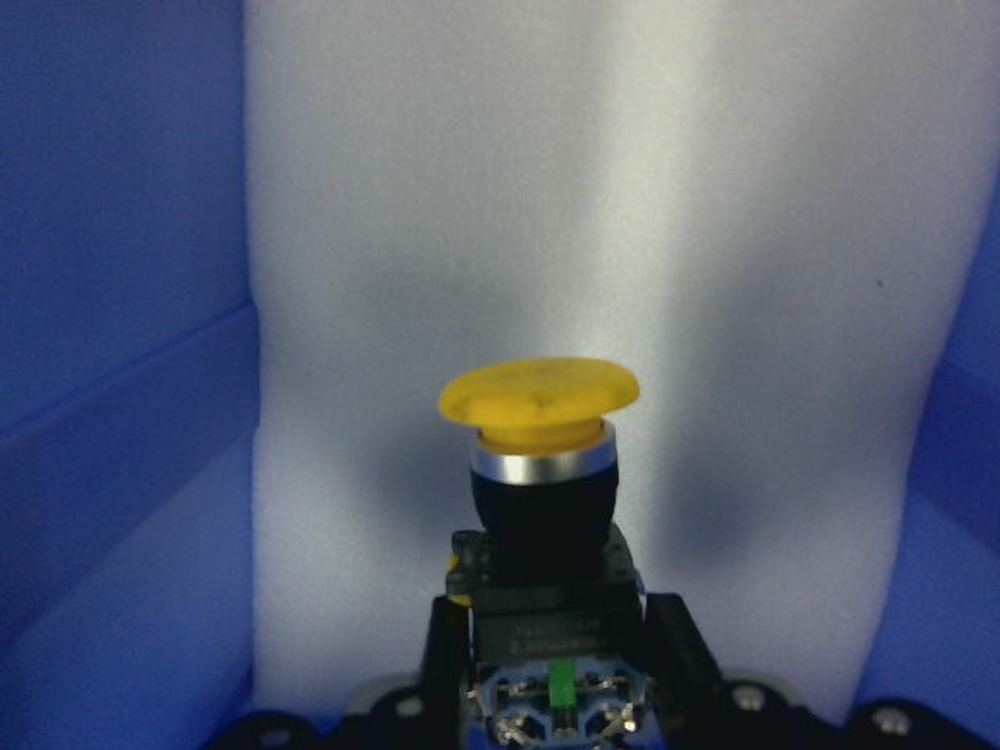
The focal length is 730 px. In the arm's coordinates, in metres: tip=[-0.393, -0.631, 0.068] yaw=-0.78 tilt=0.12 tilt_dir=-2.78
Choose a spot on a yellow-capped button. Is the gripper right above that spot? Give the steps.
Yellow-capped button: pixel (539, 407)
Where the gripper would land: (556, 636)
Offset right in the image ≈ -0.003 m
Offset up in the image ≈ 0.054 m
Image right, in the arm's axes = (cos(yaw), sin(yaw)) = (cos(-0.78), sin(-0.78)) = (0.711, -0.703)
Image up, in the arm's axes = (-sin(yaw), cos(yaw)) = (0.703, 0.711)
Move = offset right × image right + offset up × image up = -0.003 × (0.711, -0.703) + 0.054 × (0.703, 0.711) = (0.036, 0.041) m
New position = tip + move = (-0.393, -0.631) + (0.036, 0.041) = (-0.357, -0.590) m
Length of the move = √(0.036² + 0.041²) = 0.055 m
Lined up (within 0.02 m)? 0.055 ≥ 0.02, so no
